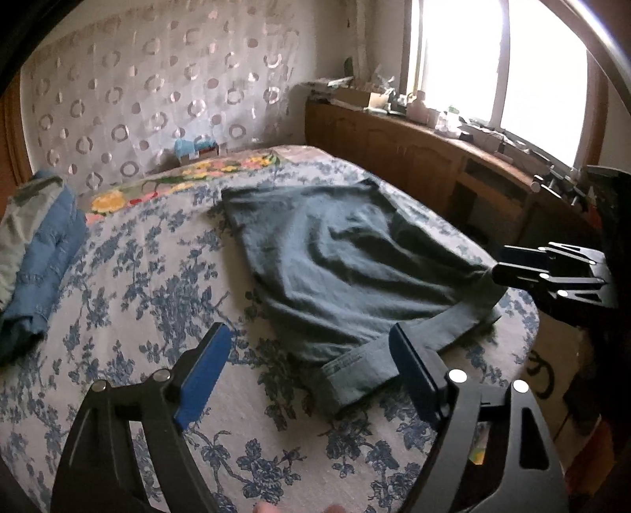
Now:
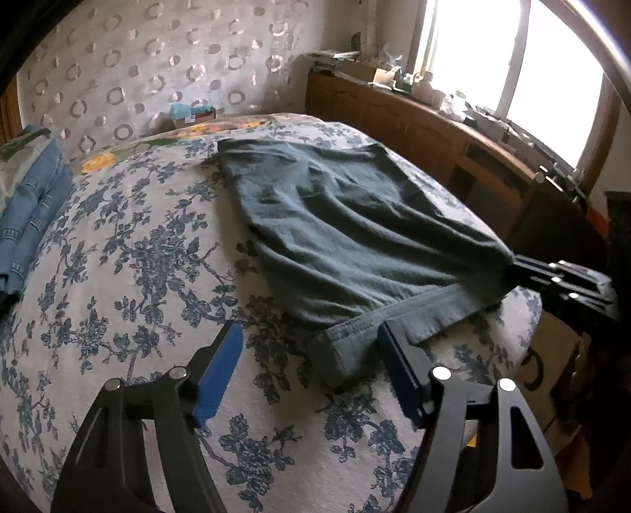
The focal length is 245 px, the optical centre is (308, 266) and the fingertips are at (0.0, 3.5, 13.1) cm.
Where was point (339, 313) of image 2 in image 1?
[332, 352]
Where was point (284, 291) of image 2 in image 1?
[287, 334]
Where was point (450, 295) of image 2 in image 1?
[438, 324]
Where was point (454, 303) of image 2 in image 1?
[442, 331]
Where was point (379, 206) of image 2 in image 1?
[373, 243]
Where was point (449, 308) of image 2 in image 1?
[437, 336]
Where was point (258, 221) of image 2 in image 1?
[261, 271]
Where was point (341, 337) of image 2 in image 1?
[334, 371]
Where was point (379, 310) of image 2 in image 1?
[367, 345]
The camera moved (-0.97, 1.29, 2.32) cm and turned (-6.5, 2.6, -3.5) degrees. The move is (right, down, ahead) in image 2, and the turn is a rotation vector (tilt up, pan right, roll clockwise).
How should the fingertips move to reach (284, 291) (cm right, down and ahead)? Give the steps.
Same point in image 1: (287, 334)
Lens distortion: too large to triangulate
Estimated depth ≈ 15.7 cm
Right of the camera = (x − centre x) × depth ÷ focal length = (284 − 308) × 15.7 ÷ 245 = -1.5 cm
Down from the camera = (y − centre y) × depth ÷ focal length = (291 − 266) × 15.7 ÷ 245 = 1.6 cm
From the fingertips = (right, down, depth) − fingertips = (-1.5, 1.6, 15.7) − (0.0, 3.5, 13.1) = (-1.5, -1.9, 2.6) cm
Is that point where the fingertips would close? no
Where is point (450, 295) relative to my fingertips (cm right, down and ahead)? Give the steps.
Same point in image 1: (438, 324)
Lens distortion: significant, but it mostly cancels in the depth
Without the rotation = (438, 324) rotated by (6.5, -2.6, 3.5) degrees = (419, 301)
Parallax in x = 419 − 450 = -31 px
Pixels from centre = 419 − 308 = 111 px
Depth = (focal length × move right − pixels from centre × move ahead) ÷ parallax = (245 × (-0.97) − 111 × 2.32) ÷ (-31) = (-237.65 − 257.52) ÷ (-31) = -495.17 ÷ (-31) = 16.0 cm
Right of the camera ≈ 10.6 cm
Down from the camera ≈ 2.2 cm
From the fingertips = (right, down, depth) − fingertips = (10.6, 2.2, 16.0) − (0.0, 3.5, 13.1) = (10.6, -1.3, 2.9) cm
Is that point where the fingertips would close? no
